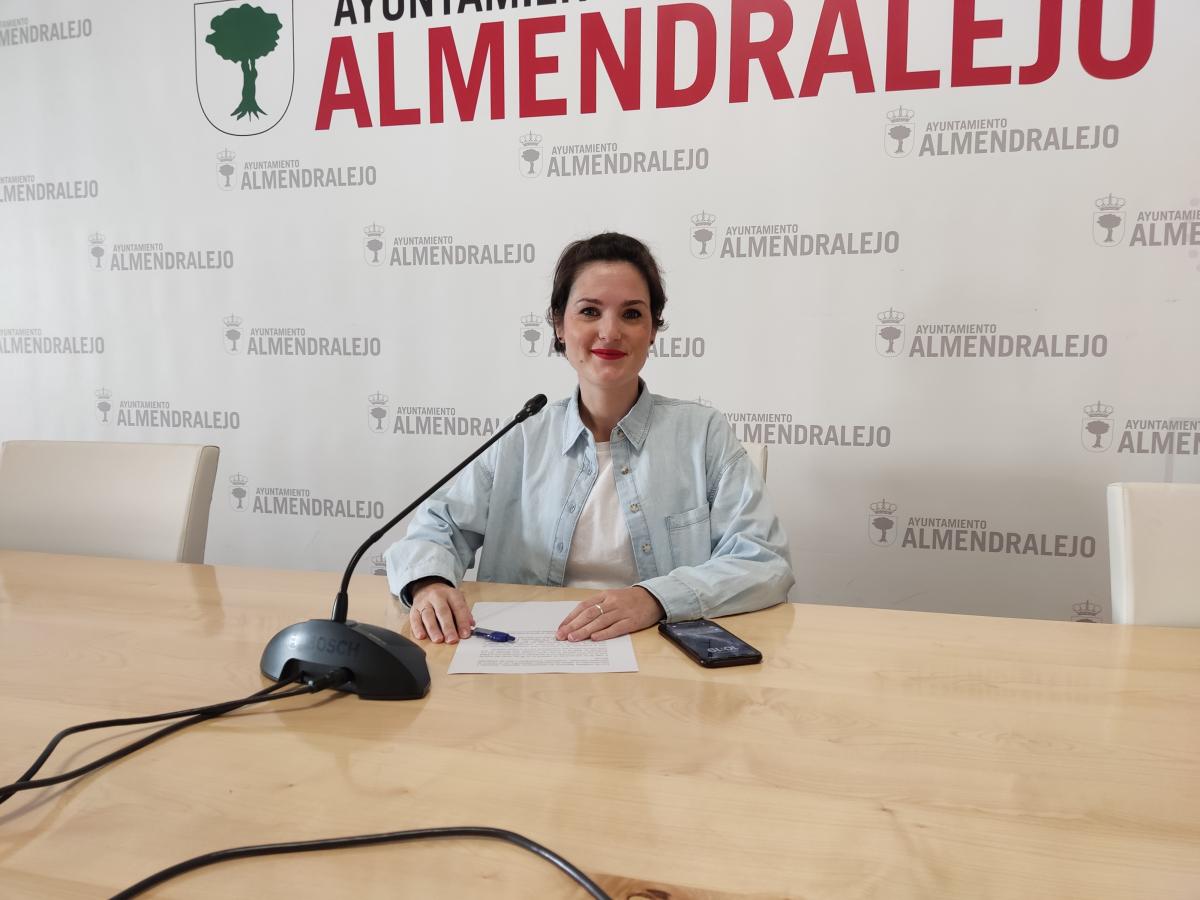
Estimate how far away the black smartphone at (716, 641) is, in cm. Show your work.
Opposite edges: (658, 627), (762, 660)
Real size across the line of sight ≈ 14.1 cm
Apparent size = √((762 - 658)² + (660 - 627)²) = 109 px
Focal length ≈ 800 px
Depth = focal length × real size / apparent size = 800 × 14.1 / 109 = 103.5 cm
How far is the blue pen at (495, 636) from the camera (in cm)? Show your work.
Opposite edges: (470, 632), (515, 639)
Real size across the line of sight ≈ 6.0 cm
Apparent size = √((515 - 470)² + (639 - 632)²) = 46 px
Depth = focal length × real size / apparent size = 800 × 6.0 / 46 = 104.3 cm
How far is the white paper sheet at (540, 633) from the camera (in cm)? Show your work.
Opposite edges: (449, 663), (637, 661)
Real size across the line of sight ≈ 24.2 cm
Apparent size = √((637 - 449)² + (663 - 661)²) = 188 px
Depth = focal length × real size / apparent size = 800 × 24.2 / 188 = 103.0 cm
